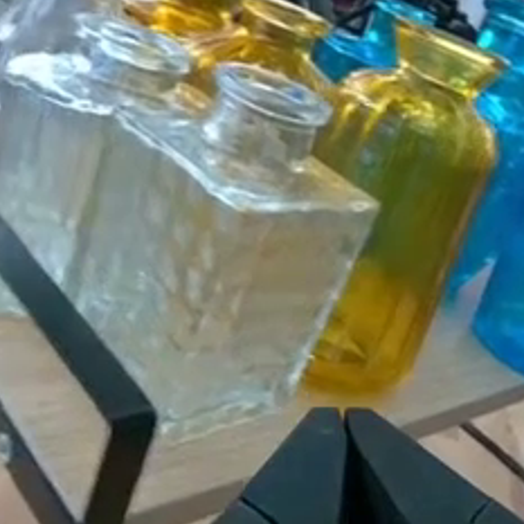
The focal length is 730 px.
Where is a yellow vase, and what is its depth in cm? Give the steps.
Location: (405, 140)
Endpoints: (319, 387), (449, 35)
Apparent size = sqrt((449 - 319)^2 + (387 - 35)^2) = 375 px
True size: about 11.1 cm
Depth = focal length * true size / apparent size = 730 * 11.1 / 375 = 21.6 cm
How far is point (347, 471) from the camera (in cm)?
8.4
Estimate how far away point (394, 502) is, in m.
0.074
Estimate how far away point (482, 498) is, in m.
0.075
